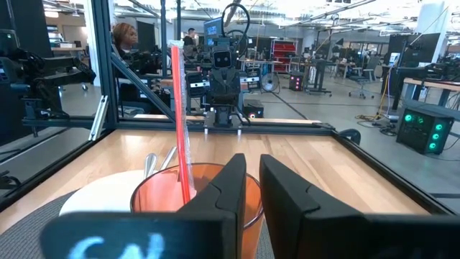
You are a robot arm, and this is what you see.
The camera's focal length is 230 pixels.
<question>What's the remaining forward stroke to the red straw seen at (175, 50), in mm?</question>
<answer>120 millimetres.</answer>
<question>In which lateral direction, left or right, does the red straw seen at (175, 50) sit relative to the gripper?</question>
<answer>Left.</answer>
<question>Report the red straw seen at (175, 50)'s offset above or below the gripper's aim line in the end effector's frame. Use mm.</question>
<answer>49 millimetres up.</answer>
